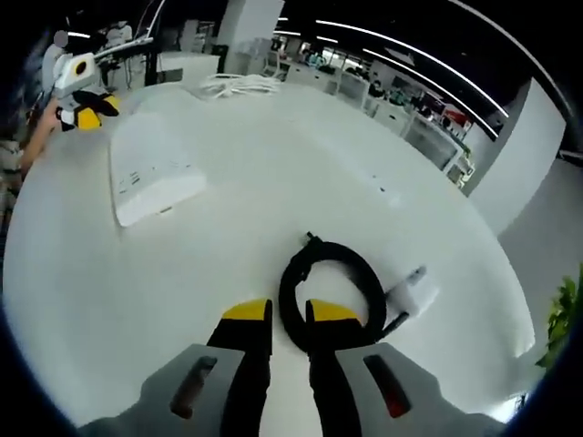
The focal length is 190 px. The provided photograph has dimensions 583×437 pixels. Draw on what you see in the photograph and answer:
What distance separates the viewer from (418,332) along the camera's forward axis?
134 millimetres

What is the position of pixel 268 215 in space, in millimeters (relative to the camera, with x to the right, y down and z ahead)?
(-21, -2, 180)

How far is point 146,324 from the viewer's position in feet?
0.28

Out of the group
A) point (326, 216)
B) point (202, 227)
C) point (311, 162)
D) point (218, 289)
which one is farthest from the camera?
point (311, 162)

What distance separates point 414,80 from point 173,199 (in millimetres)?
5105

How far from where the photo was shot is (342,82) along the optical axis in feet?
5.68

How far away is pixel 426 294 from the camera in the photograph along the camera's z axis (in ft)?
0.40

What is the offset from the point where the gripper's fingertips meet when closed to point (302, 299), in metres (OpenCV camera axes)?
(-0.002, 0.006, 0.007)

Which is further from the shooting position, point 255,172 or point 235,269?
point 255,172

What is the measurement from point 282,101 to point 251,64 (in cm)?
315.4

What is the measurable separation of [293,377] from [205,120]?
1.202 feet

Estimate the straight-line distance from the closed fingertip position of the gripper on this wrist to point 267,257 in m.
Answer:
0.04

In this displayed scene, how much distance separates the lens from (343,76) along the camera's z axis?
1.67 m

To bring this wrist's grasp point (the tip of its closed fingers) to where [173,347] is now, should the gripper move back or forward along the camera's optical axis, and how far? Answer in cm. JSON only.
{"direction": "back", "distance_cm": 4.5}

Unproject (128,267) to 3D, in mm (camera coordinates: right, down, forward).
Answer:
(-123, 38, 103)

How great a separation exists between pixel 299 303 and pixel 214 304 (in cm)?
6.1

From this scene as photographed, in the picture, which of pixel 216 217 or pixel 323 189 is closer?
pixel 216 217

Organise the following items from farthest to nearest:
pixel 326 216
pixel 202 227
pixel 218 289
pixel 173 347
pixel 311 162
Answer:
pixel 311 162
pixel 326 216
pixel 202 227
pixel 218 289
pixel 173 347

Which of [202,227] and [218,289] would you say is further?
[202,227]

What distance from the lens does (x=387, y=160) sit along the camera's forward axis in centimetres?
40.9

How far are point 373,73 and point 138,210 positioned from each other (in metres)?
4.96

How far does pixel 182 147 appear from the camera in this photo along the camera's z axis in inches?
8.40

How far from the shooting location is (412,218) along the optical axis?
0.873 ft

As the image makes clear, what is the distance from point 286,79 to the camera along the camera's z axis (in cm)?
220.2

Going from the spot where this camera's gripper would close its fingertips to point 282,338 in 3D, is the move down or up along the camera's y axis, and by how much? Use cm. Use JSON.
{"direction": "down", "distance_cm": 2.6}

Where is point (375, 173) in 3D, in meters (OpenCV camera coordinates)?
(0.157, -0.082, 0.325)

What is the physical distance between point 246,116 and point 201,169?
20.3cm
